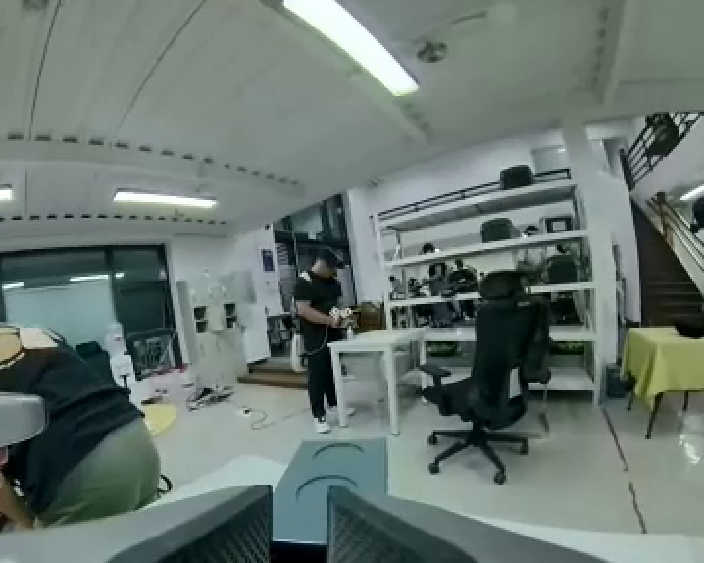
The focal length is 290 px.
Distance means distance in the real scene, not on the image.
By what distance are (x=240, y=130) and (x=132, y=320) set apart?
3.438 meters

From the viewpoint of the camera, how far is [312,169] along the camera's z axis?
13.064ft

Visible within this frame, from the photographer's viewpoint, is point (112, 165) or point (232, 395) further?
point (232, 395)

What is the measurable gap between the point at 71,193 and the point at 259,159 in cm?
230.7

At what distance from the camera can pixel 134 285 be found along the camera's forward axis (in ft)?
13.608

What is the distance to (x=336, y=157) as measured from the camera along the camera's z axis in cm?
376.9

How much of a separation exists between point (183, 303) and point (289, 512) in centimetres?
474.8

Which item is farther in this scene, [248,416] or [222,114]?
[248,416]

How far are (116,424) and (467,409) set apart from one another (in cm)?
162.2

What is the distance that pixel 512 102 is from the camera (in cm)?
289.2

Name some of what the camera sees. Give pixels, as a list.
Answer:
- cabinet (328, 481)

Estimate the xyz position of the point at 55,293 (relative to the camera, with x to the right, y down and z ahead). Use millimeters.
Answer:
(-4327, -66, 3147)

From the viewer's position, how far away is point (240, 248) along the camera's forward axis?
220.03 inches

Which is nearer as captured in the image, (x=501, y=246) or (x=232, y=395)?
(x=501, y=246)

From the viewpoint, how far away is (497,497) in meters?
1.249

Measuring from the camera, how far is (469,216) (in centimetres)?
325.3

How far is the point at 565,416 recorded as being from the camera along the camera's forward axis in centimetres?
199.8

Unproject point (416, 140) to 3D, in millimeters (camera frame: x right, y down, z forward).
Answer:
(722, -1550, 3247)
